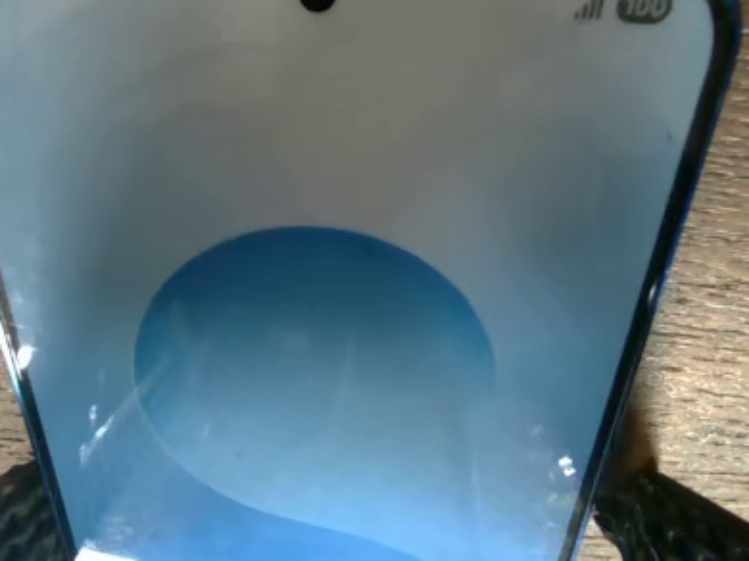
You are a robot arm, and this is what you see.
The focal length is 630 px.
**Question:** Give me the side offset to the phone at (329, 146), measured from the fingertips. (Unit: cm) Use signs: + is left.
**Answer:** +0.2

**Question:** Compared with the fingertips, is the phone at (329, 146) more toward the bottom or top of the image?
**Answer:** top

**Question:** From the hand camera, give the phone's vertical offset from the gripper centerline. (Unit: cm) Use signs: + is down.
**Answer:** -5.6

